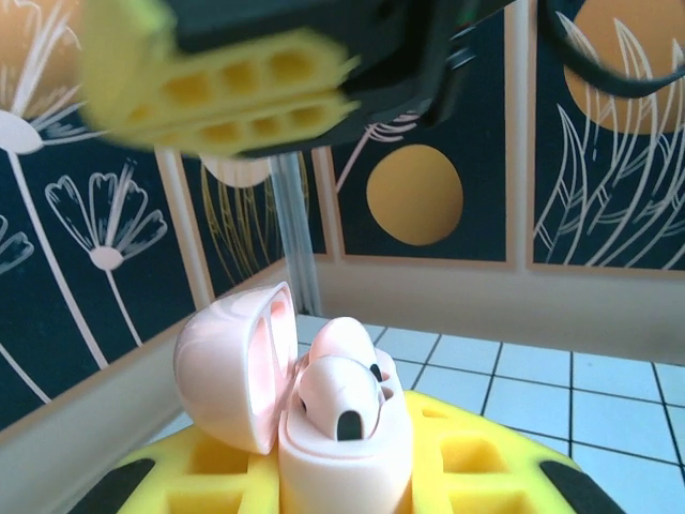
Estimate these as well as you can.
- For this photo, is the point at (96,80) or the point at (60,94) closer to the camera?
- the point at (96,80)
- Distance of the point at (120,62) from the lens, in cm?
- 8.7 centimetres
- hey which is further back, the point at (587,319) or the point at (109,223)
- the point at (587,319)
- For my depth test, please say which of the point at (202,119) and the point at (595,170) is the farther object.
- the point at (595,170)
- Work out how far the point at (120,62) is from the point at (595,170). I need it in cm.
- 67.2 centimetres
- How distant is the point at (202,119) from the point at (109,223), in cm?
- 51.2 centimetres
